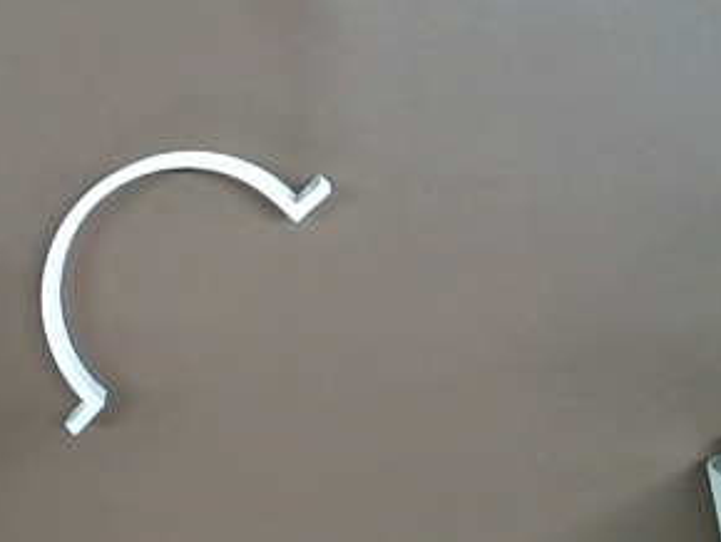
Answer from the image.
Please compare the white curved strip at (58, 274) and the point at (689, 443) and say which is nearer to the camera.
the white curved strip at (58, 274)
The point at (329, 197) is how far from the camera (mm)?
about 544 mm
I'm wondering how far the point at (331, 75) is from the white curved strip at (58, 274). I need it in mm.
about 187 mm
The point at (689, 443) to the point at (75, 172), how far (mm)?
about 394 mm
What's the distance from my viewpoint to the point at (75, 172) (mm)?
about 518 mm
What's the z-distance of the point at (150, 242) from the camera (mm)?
about 532 mm
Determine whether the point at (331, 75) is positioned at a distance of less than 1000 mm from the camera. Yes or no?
yes
